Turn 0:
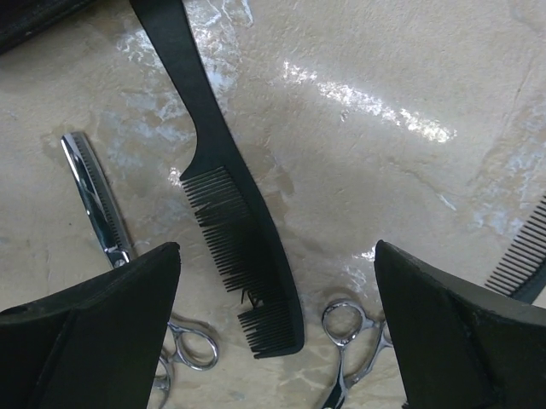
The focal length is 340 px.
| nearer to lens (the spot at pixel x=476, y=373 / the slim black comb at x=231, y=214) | the spot at pixel x=476, y=373 |
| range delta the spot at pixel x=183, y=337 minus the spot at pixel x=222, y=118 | 3.6 cm |
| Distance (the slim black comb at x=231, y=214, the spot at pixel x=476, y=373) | 12.4 cm |
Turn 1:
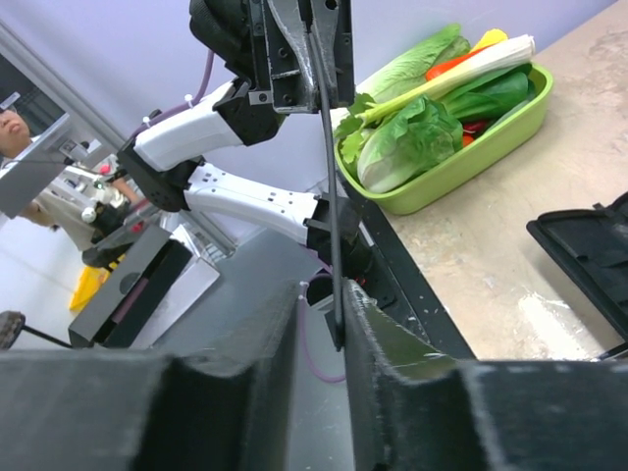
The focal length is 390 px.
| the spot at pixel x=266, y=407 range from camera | 8.3 cm |
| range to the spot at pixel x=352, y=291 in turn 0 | 18.2 cm |
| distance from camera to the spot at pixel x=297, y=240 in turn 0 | 17.5 cm |
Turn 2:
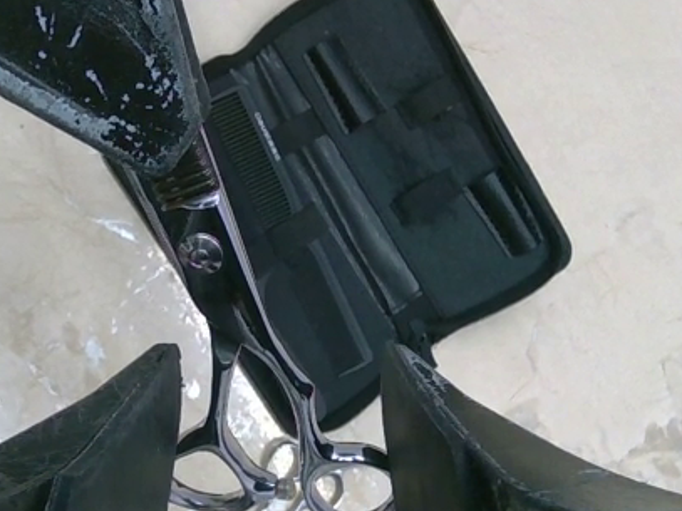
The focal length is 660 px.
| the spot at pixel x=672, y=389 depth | 50.6 cm |
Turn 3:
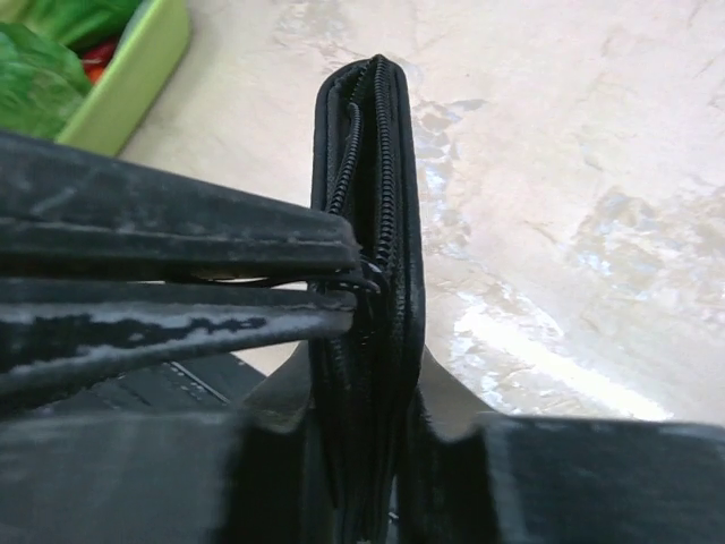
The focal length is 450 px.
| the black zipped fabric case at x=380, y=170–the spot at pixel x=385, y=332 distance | 3.8 cm |
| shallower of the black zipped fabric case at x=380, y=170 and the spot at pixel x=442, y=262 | the black zipped fabric case at x=380, y=170 |
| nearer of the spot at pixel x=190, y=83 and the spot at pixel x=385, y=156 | the spot at pixel x=385, y=156 |
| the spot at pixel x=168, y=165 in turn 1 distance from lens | 52.3 cm |
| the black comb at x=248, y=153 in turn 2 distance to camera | 38.3 cm |
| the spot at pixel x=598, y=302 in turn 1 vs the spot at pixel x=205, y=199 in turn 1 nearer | the spot at pixel x=598, y=302 in turn 1 |
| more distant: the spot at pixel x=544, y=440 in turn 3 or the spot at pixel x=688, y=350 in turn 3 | the spot at pixel x=688, y=350 in turn 3 |
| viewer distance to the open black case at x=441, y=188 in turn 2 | 40.7 cm |
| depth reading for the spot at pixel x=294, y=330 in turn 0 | 18.8 cm |
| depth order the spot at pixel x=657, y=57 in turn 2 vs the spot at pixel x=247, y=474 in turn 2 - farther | the spot at pixel x=657, y=57 in turn 2 |
